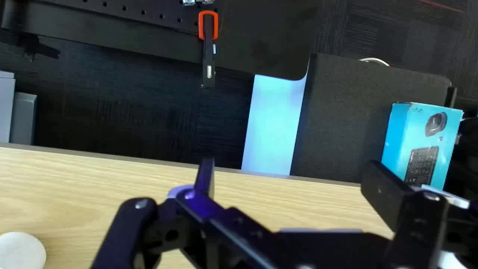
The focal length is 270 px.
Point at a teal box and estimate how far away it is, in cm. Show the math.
Location: (422, 131)
Edge pixels: (386, 138), (452, 150)
Size in the image = sqrt((452 - 386)**2 + (150 - 138)**2) = 67 px
Physical size ~ 17.3 cm
Depth = focal length * physical size / size in the image = 270 * 17.3 / 67 = 69.7 cm
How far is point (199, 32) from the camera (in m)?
0.407
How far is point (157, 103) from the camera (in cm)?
109.8
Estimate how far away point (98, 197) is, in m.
0.406
